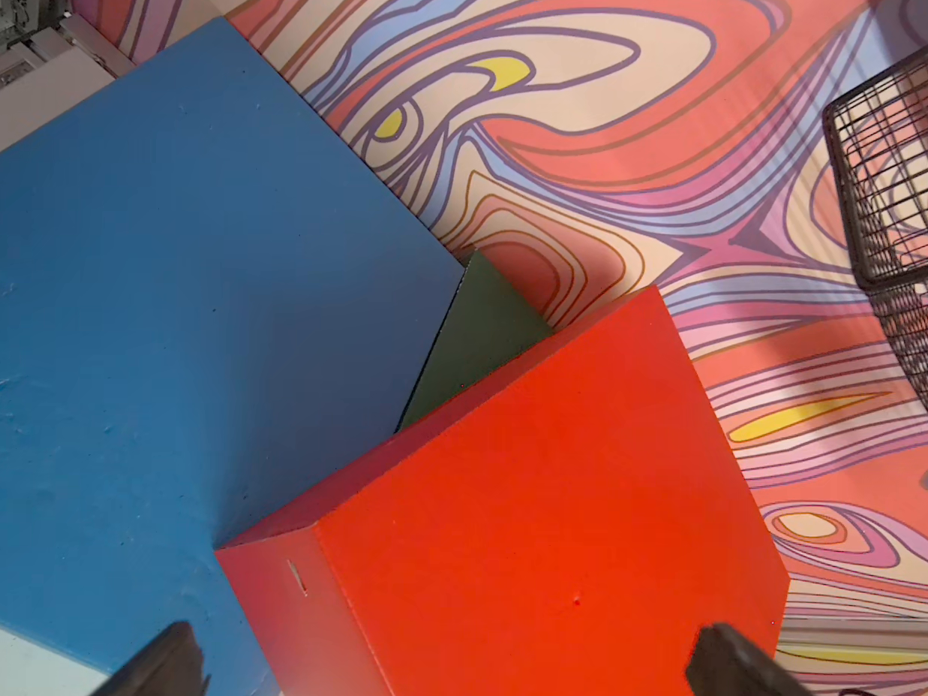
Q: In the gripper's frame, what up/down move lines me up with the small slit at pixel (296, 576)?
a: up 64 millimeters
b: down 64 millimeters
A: b
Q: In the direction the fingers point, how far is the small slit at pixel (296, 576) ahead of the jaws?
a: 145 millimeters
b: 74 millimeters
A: b
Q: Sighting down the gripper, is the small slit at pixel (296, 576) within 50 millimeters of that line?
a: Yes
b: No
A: b
